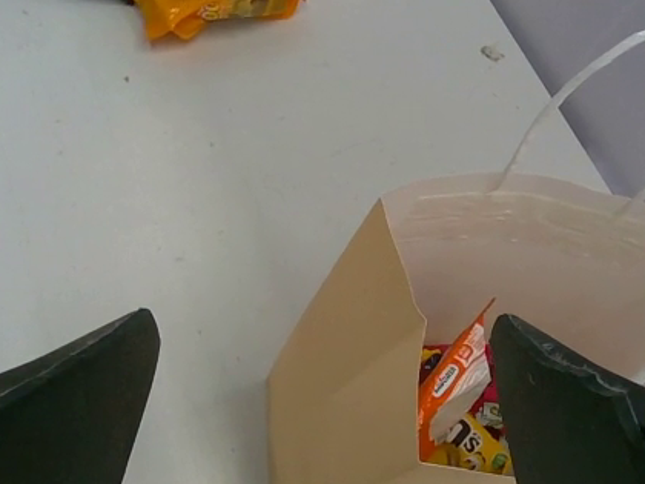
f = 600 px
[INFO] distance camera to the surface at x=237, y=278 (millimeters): 518
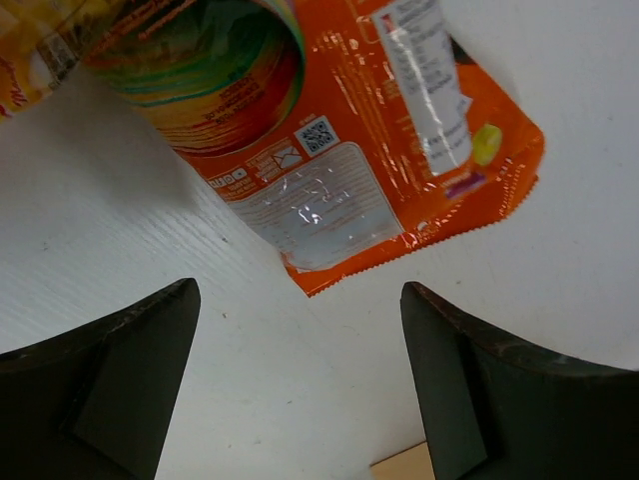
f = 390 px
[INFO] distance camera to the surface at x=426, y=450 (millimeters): 344
